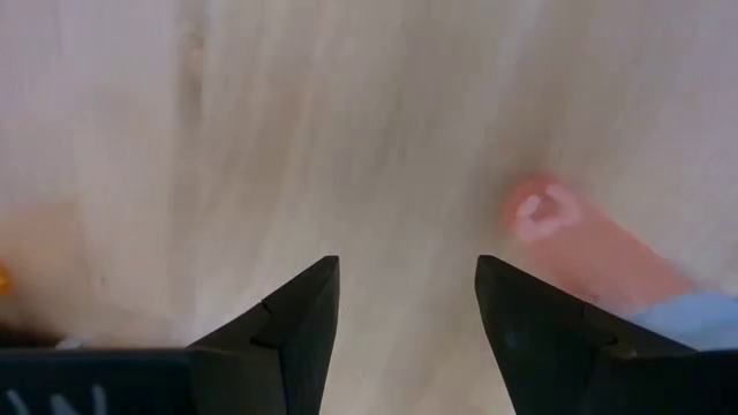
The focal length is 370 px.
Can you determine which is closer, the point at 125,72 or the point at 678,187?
the point at 678,187

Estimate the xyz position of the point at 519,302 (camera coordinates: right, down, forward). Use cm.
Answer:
(3.0, 1.9, 7.6)

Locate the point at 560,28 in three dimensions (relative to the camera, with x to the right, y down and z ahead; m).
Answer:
(0.052, -0.050, 0.101)

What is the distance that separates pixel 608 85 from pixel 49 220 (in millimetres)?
256

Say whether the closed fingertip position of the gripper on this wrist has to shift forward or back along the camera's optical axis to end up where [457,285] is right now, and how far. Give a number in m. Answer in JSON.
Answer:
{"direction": "forward", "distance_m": 0.035}

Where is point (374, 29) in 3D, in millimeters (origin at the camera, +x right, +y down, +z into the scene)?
(1, -51, 104)

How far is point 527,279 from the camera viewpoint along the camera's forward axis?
86 mm

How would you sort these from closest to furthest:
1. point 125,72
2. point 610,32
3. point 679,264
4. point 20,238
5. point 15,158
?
point 610,32 < point 679,264 < point 125,72 < point 15,158 < point 20,238

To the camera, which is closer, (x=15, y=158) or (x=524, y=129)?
(x=524, y=129)

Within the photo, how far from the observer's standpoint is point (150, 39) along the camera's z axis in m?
0.149

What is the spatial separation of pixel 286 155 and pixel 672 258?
14.1 centimetres

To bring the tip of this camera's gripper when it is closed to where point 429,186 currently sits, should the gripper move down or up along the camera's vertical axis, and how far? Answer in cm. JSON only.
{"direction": "up", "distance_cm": 2.7}

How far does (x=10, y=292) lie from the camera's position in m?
0.218

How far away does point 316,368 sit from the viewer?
81mm

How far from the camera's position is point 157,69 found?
154 mm

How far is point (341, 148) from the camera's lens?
0.396ft

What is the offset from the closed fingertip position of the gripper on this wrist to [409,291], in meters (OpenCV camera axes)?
(0.005, 0.013, 0.038)

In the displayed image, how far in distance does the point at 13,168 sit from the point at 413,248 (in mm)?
198

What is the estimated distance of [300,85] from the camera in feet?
0.368

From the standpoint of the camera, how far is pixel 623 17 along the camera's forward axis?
0.099 m

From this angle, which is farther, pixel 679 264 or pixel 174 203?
pixel 174 203

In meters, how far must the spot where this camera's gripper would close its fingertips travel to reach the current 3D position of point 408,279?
0.036

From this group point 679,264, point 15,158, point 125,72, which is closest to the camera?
point 679,264

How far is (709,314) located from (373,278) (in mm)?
126

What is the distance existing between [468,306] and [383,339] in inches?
1.56

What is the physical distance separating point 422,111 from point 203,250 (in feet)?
0.317

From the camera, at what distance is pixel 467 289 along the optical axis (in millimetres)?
146
